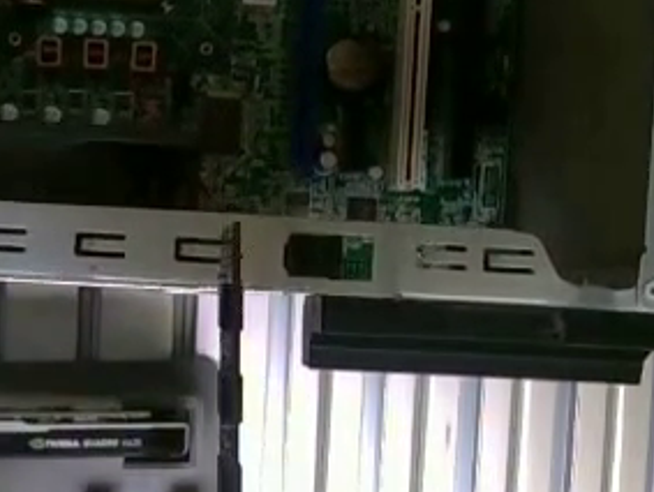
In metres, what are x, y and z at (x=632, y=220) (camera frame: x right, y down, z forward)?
(0.072, -0.005, 0.238)

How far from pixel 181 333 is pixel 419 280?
0.18 m

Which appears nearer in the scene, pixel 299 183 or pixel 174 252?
pixel 174 252

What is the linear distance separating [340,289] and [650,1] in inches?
4.08

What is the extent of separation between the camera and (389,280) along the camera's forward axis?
20.8 centimetres

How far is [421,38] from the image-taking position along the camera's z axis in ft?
1.18

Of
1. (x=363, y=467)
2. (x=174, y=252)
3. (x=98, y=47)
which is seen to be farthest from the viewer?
(x=363, y=467)

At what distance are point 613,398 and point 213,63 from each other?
0.700 ft

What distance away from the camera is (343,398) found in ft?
1.24

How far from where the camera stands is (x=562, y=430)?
39.4cm

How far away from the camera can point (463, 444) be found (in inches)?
15.22

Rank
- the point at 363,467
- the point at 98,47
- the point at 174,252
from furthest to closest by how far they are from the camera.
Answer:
the point at 363,467
the point at 98,47
the point at 174,252

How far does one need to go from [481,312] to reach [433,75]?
16.7 centimetres

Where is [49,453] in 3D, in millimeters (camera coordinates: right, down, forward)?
(-89, 67, 283)

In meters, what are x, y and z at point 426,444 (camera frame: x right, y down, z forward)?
(0.040, 0.082, 0.384)

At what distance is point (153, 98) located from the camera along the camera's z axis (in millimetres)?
356

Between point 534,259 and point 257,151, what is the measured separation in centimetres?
17.1

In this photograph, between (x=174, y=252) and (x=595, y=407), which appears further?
(x=595, y=407)

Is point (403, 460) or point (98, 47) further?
point (403, 460)

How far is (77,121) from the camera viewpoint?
0.35m

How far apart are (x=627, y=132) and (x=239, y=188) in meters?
0.16

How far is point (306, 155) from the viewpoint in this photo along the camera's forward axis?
365 millimetres

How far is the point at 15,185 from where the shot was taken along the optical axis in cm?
21.1
